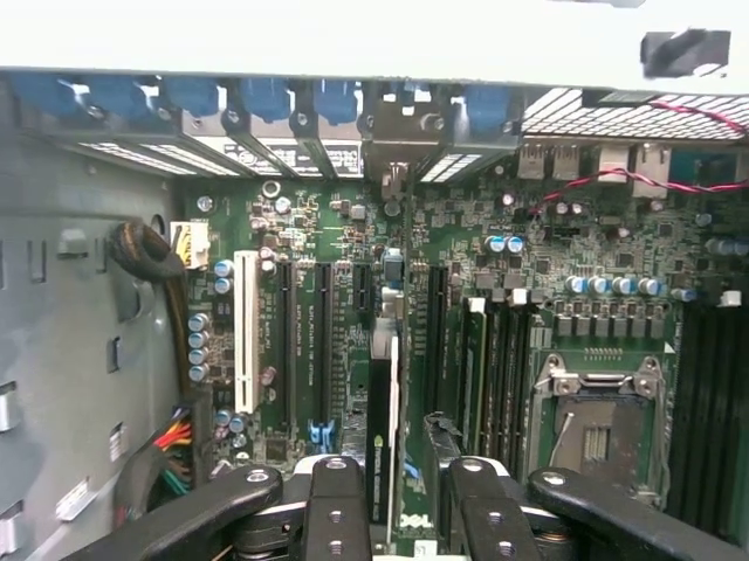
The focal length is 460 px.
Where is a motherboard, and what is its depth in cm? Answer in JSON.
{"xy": [513, 312], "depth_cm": 24.4}
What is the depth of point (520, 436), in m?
0.260
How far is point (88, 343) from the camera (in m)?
0.176
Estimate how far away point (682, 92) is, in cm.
9.9
